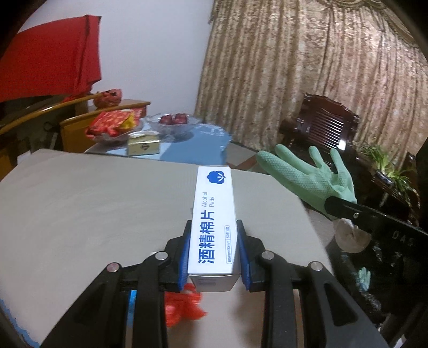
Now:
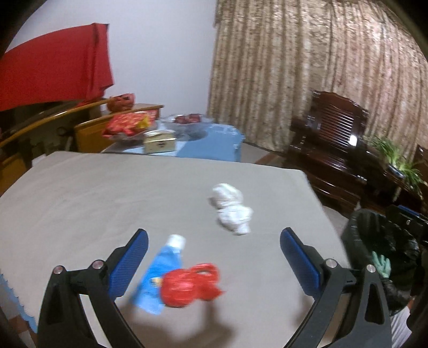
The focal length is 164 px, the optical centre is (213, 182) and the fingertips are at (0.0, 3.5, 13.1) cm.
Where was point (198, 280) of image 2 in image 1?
[180, 302]
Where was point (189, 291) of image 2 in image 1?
[171, 314]
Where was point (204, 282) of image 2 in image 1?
[188, 302]
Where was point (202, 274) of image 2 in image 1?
[186, 294]
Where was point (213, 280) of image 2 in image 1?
[197, 300]
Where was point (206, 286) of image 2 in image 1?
[189, 308]
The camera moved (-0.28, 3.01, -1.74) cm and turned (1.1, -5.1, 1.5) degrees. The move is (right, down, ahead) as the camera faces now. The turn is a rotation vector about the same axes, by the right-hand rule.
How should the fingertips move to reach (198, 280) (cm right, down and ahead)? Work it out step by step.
In image 1: (180, 302)
Lens distortion: too large to triangulate
Estimated depth ≈ 18.4 cm
Right of the camera ≈ -2.0 cm
Down from the camera ≈ 12.6 cm
From the fingertips = (right, down, depth) - fingertips = (-2.0, 12.6, 18.4) - (0.0, 3.5, 13.1) = (-2.0, 9.1, 5.3) cm
Between the fingers? no
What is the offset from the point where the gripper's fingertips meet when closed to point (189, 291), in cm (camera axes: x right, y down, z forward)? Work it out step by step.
In image 1: (171, 314)
Lens distortion: too large to triangulate
Estimated depth ≈ 16.5 cm
Right of the camera ≈ -3.0 cm
Down from the camera ≈ 13.2 cm
From the fingertips = (right, down, depth) - fingertips = (-3.0, 13.2, 16.5) - (0.0, 3.5, 13.1) = (-3.0, 9.7, 3.4) cm
Between the fingers? no
